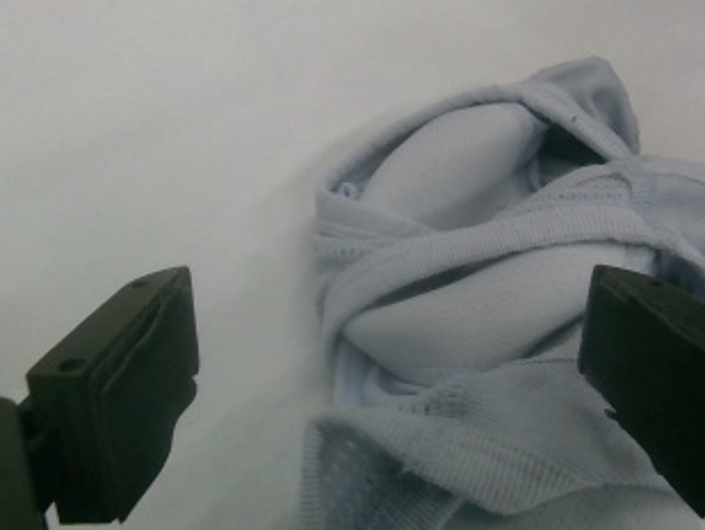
Depth of the point at column 92, row 211 from the viewer? A rough figure will do.
=> Close to 0.18 metres.
What's the length of the vector from the garment at column 493, row 320 to the table at column 85, row 135? A rough figure will do.
=> 0.17 metres or so.
Let me know the depth of the garment at column 493, row 320. A rough figure will do.
=> Maybe 0.12 metres.
How far away does the table at column 85, row 135 sit from the point where this was shot? A rough figure will do.
=> The camera is 0.19 metres from the table at column 85, row 135.
